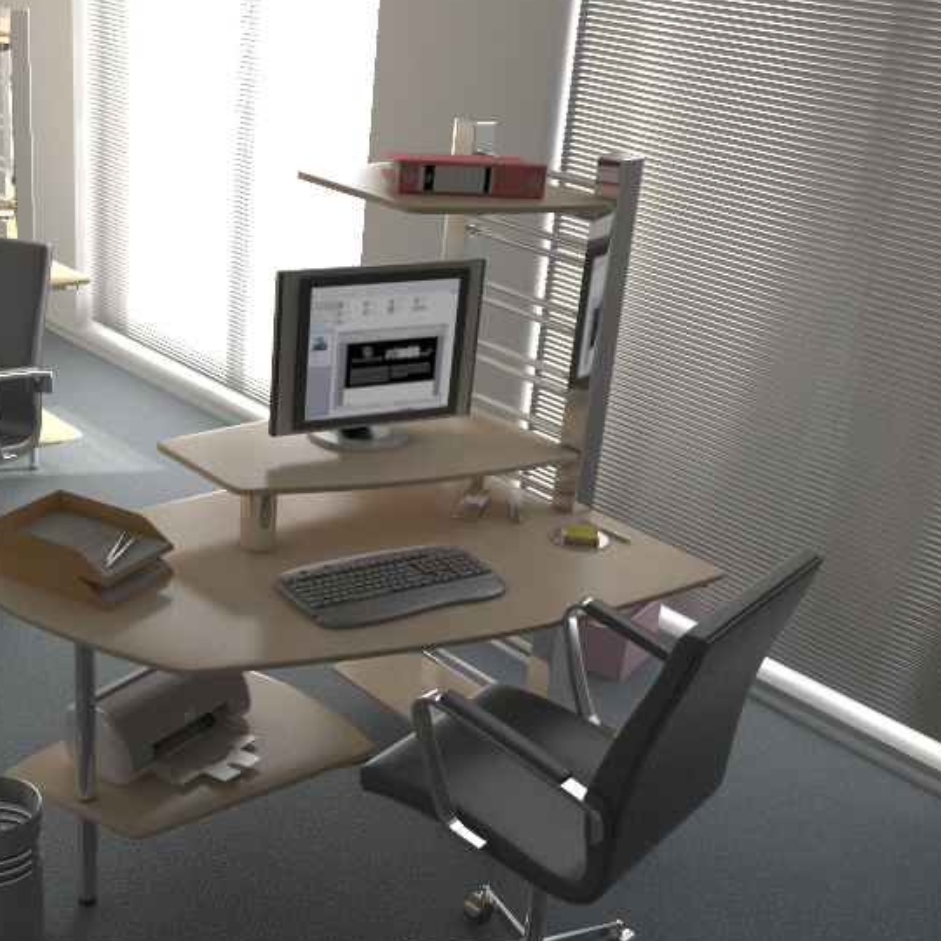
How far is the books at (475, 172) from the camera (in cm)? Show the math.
Edge pixels: (383, 171), (545, 177)
Physical size ~ 36.2 cm
Size in pixels = sqrt((545 - 383)**2 + (177 - 171)**2) = 162 px
Focal length ~ 1550 px
Depth = focal length * physical size / size in pixels = 1550 * 36.2 / 162 = 346.4 cm
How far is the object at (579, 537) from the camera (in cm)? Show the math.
Edge pixels: (551, 534), (608, 537)
Physical size ~ 13.2 cm
Size in pixels = sqrt((608 - 551)**2 + (537 - 534)**2) = 57 px
Depth = focal length * physical size / size in pixels = 1550 * 13.2 / 57 = 358.9 cm
